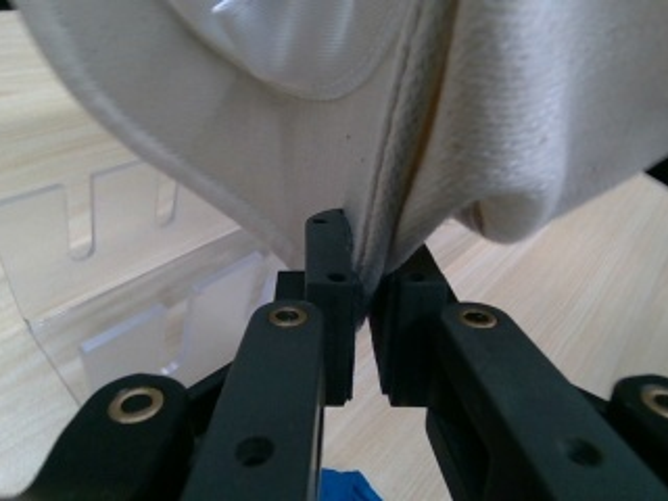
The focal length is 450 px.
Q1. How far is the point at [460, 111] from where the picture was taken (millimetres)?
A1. 75 mm.

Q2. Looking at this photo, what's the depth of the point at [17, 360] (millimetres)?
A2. 180 mm.

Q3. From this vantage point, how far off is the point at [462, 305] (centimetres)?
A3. 8.2 cm.

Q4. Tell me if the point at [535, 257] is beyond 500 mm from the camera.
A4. No.

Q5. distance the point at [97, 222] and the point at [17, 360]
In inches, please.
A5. 2.6 in.

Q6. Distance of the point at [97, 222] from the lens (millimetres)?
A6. 178 mm.

